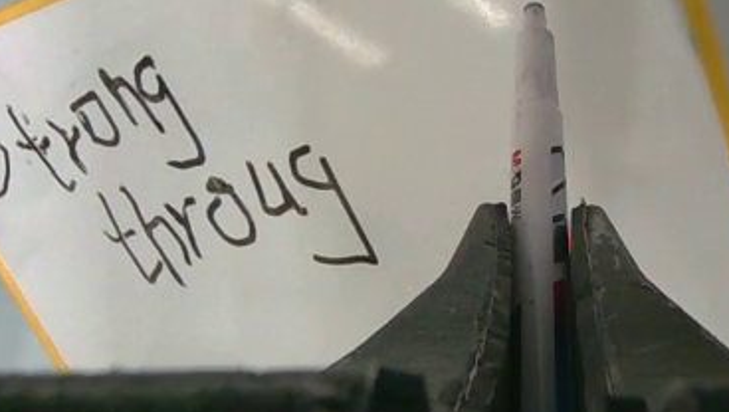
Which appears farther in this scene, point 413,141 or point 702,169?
point 413,141

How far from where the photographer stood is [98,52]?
33.4 centimetres

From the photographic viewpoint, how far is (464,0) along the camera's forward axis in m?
0.243

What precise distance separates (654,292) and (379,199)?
0.203 meters

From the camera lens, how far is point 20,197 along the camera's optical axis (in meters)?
0.400

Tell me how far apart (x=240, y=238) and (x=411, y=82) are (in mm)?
109

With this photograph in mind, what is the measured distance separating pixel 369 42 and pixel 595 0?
76 mm

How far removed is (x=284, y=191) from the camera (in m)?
0.319

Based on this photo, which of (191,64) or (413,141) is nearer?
(413,141)

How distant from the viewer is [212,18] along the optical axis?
0.297 m

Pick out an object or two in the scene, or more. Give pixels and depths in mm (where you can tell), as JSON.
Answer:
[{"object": "lettering", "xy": [183, 226], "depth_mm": 357}, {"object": "board", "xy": [359, 44], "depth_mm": 270}, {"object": "white marker", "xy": [535, 103]}]

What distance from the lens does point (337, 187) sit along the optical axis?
305 mm

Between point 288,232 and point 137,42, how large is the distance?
0.281ft

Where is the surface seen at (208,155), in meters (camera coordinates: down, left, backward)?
(-0.019, 0.055, -0.330)

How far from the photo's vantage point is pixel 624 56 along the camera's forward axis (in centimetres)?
22.5

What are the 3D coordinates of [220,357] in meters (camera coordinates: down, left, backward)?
(0.062, 0.057, -0.385)

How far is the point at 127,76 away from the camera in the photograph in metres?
0.332

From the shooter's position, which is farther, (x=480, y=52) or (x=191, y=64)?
(x=191, y=64)
